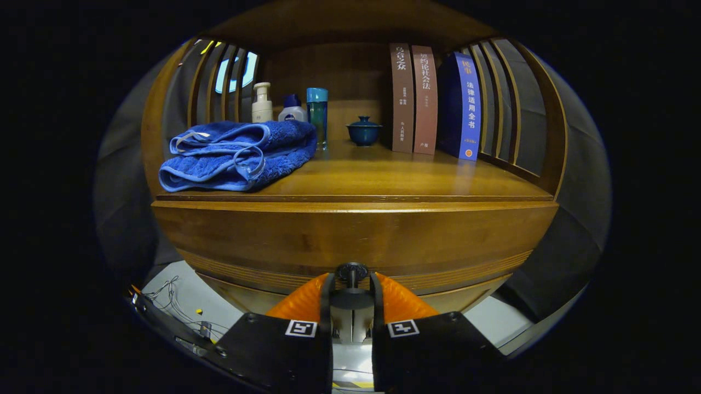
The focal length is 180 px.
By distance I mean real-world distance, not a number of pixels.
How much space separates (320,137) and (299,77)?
0.247 m

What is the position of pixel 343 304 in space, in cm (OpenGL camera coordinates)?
(-0.7, -7.7, -10.3)

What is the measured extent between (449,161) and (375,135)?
0.155 meters

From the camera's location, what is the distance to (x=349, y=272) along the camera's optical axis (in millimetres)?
127

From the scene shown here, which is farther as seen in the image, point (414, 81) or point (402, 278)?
point (414, 81)

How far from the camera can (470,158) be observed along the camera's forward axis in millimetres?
264

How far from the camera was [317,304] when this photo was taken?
88 millimetres

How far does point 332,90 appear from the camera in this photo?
0.356m

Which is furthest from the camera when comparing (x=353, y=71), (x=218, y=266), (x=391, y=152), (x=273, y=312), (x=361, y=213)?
(x=353, y=71)

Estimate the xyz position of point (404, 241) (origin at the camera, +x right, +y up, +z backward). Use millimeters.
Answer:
(36, -31, -123)

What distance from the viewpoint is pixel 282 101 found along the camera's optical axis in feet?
1.201

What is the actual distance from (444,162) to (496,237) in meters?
0.152

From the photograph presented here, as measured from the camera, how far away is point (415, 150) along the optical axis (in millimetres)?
288

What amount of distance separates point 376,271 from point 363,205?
0.214 feet

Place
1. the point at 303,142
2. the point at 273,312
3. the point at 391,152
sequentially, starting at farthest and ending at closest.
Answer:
the point at 391,152
the point at 303,142
the point at 273,312

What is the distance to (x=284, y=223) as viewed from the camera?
4.54 inches

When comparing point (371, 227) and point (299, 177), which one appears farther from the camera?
point (299, 177)

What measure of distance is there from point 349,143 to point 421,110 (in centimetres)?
18.6

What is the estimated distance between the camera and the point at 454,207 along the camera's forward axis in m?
0.116

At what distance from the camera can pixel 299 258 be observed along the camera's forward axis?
0.130 m

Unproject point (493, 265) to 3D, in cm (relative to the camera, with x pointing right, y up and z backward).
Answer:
(15.1, -7.6, -14.1)

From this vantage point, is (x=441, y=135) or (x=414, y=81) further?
(x=441, y=135)

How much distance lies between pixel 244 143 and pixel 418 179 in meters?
0.169
